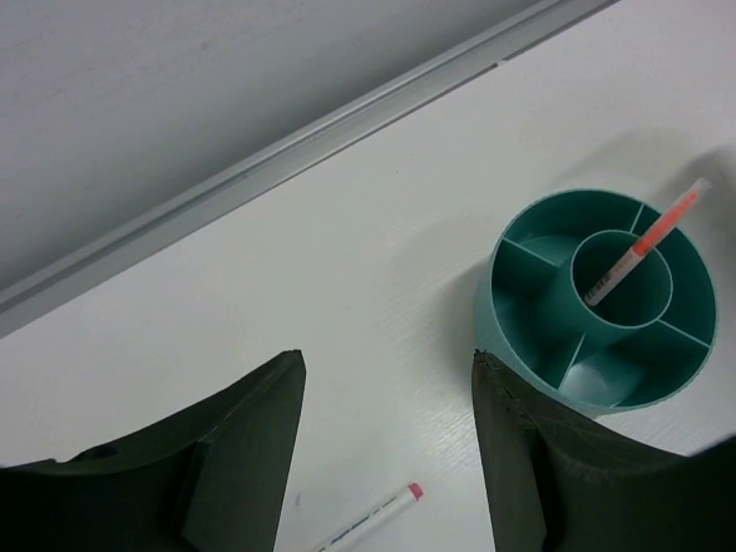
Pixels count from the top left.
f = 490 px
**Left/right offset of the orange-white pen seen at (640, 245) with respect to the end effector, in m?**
0.147 m right, approximately.

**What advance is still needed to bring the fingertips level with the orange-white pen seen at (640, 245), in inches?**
5.1 in in the pointing direction.

